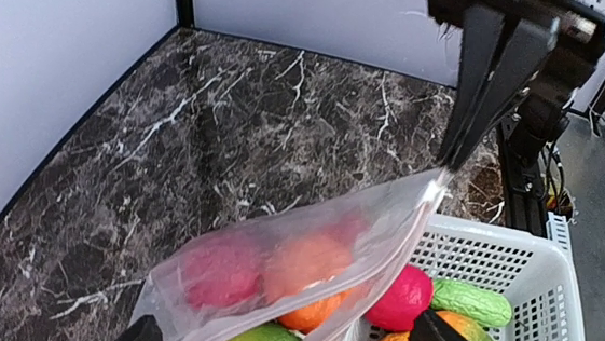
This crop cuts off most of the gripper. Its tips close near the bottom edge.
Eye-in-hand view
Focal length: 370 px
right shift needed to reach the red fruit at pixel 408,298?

Yep.

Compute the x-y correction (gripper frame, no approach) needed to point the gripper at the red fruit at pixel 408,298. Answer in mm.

122 mm right / 189 mm down.

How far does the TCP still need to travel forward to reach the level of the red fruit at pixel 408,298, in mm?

Approx. 173 mm.

